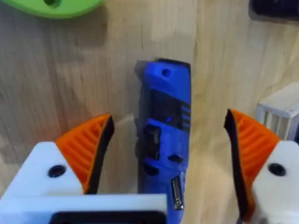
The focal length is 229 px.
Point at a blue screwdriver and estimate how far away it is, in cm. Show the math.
Pixel: (163, 127)
Opposite edges: (142, 141), (189, 143)
Apparent size = √((189 - 142)² + (143 - 141)²) = 47 px
Physical size ≈ 4.4 cm
Distance = focal length · physical size / apparent size = 229 · 4.4 / 47 = 21.4 cm
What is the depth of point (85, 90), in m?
0.177
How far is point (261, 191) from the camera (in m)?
0.129
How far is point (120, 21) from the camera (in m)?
0.173
